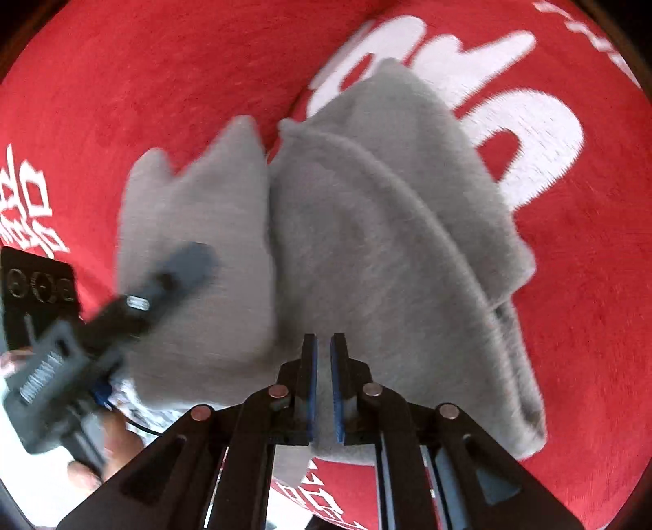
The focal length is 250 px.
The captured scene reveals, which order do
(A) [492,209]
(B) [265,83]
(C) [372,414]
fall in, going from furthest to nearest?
(B) [265,83] → (A) [492,209] → (C) [372,414]

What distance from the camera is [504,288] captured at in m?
0.102

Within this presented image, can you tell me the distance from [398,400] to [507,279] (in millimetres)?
83

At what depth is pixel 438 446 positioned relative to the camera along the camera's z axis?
0.189 ft

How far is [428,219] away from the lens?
122 mm

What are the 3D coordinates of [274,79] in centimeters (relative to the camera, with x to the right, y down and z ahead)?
(-4.2, -18.3, 17.8)

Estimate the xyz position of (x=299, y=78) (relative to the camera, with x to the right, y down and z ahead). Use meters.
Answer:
(-0.020, -0.195, 0.192)

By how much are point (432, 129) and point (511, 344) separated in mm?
130

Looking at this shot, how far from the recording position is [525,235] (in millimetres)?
96

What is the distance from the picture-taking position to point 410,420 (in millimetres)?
62

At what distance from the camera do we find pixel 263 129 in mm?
234

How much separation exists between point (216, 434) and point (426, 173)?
0.523 feet

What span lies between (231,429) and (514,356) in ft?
0.440

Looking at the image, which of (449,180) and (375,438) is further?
(449,180)

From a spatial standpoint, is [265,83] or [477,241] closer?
[477,241]

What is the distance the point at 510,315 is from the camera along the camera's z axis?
10.1cm

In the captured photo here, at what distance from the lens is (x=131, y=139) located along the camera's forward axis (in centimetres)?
17.2

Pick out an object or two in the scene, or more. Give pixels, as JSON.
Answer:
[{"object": "garment", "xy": [366, 244]}]
